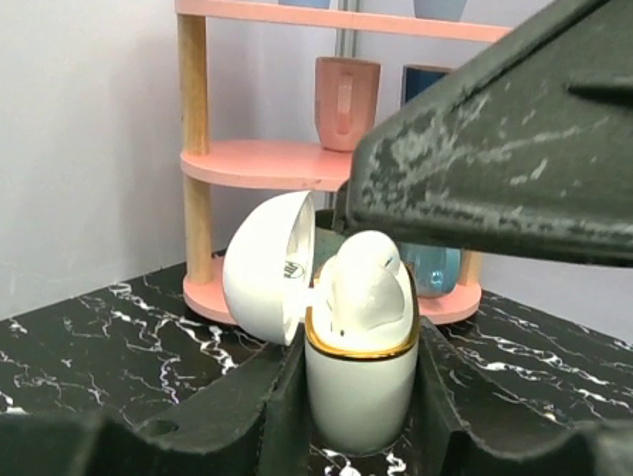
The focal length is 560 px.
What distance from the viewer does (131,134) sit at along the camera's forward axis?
0.73 m

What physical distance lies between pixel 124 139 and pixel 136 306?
0.21m

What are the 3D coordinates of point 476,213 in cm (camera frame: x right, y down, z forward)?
(2.2, -0.3, 7.5)

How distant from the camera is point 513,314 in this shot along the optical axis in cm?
74.0

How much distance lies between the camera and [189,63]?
0.62 metres

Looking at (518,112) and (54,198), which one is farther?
(54,198)

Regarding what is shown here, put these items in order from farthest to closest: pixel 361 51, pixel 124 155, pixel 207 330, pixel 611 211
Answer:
1. pixel 361 51
2. pixel 124 155
3. pixel 207 330
4. pixel 611 211

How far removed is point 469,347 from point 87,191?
505 millimetres

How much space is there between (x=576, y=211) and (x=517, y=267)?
81.1cm

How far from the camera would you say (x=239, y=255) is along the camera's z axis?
12.1 cm

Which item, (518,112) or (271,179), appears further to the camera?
(271,179)

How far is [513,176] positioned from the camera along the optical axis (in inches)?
2.98

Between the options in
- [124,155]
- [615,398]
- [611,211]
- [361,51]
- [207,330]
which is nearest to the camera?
[611,211]

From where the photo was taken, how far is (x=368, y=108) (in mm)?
686

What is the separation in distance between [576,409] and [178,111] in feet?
2.02

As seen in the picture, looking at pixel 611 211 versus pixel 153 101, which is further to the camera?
pixel 153 101

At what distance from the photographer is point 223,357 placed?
617 mm

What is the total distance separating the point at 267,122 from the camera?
2.906 ft

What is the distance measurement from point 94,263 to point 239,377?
69.7cm

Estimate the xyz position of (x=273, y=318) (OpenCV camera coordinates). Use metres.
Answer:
(-0.009, 0.017, 0.115)

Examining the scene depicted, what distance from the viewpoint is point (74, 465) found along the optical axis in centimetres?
3.3

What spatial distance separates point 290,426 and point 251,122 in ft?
2.65

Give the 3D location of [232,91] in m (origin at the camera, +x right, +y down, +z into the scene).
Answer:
(-0.120, -0.210, 0.818)
